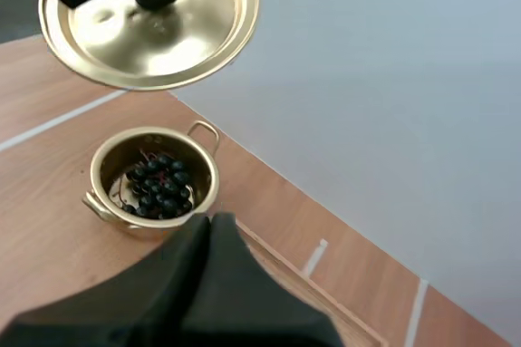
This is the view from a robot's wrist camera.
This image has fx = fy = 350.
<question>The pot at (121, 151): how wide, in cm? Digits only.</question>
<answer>15.8</answer>
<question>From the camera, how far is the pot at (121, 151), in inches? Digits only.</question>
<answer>18.6</answer>
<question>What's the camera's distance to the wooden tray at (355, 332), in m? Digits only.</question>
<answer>0.462</answer>
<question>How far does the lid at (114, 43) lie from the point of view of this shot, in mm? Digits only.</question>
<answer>268</answer>
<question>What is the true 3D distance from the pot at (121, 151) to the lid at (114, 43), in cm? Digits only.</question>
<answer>23.6</answer>
